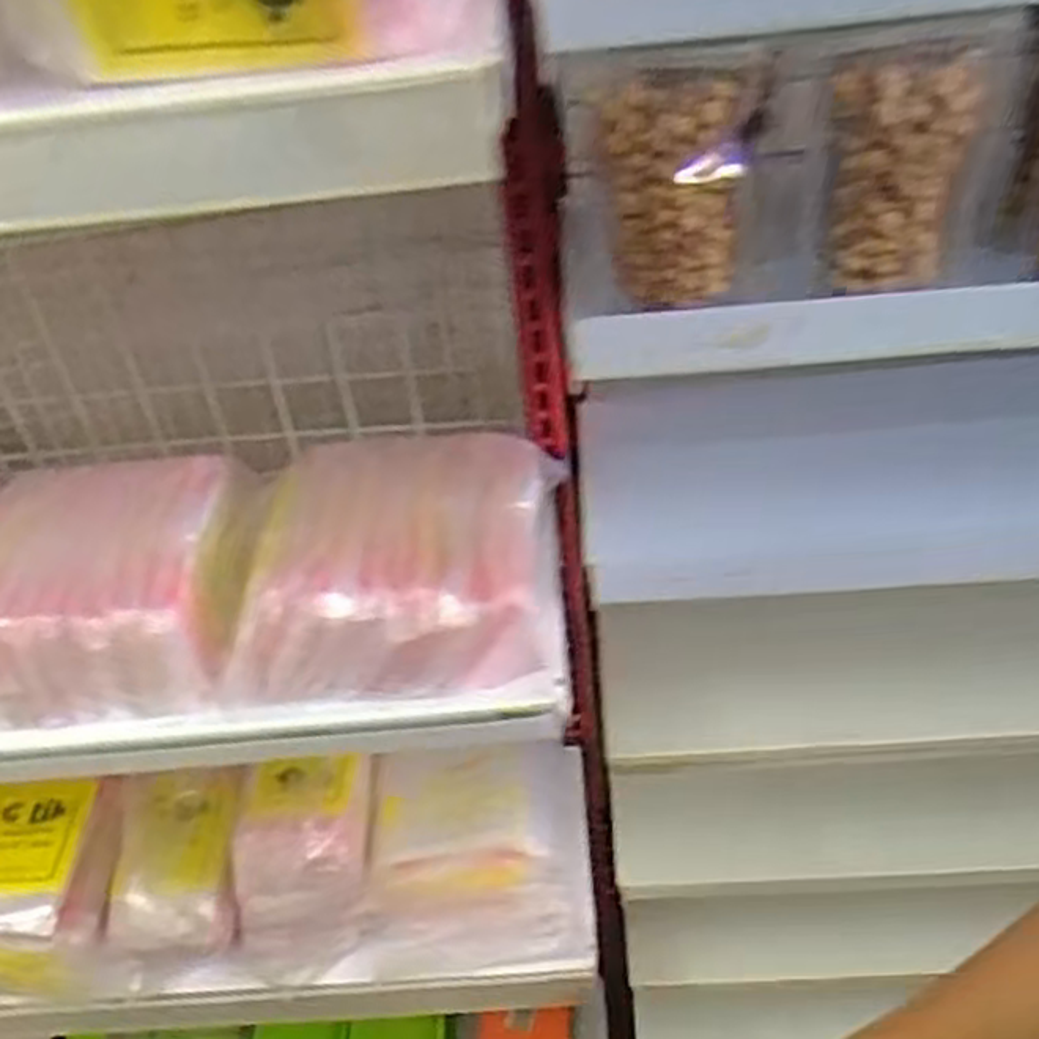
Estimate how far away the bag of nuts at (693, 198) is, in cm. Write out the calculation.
Edges: (680, 66), (680, 308)
Real span ≈ 11.7 cm
Apparent span = 308 − 66 = 242 px
Focal length ≈ 1080 px
Distance from the camera = focal length × real span / apparent span = 1080 × 11.7 / 242 = 52.2 cm
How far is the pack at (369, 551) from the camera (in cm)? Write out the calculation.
Edges: (249, 568), (554, 566)
Real span ≈ 19.5 cm
Apparent span = √((554 − 249)² + (568 − 566)²) = 305 px
Distance from the camera = focal length × real span / apparent span = 1080 × 19.5 / 305 = 69.0 cm
